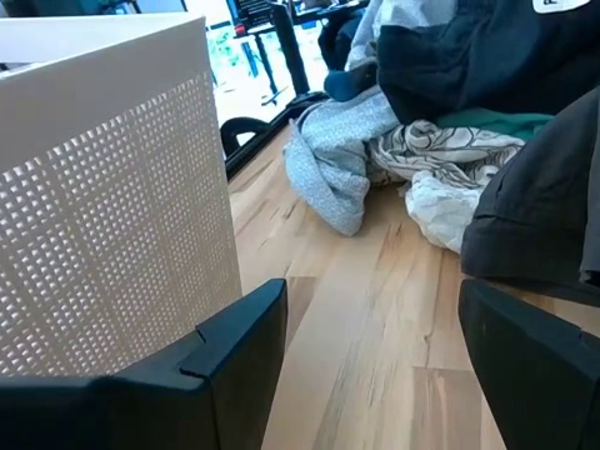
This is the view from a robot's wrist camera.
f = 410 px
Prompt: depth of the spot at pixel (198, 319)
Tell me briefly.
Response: It's about 0.257 m away.

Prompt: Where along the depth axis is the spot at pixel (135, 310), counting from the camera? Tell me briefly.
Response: I'd estimate 0.203 m.

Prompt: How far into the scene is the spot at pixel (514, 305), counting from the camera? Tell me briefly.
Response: Close to 0.083 m.

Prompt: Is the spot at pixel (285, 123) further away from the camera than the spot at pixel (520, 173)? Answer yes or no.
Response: Yes

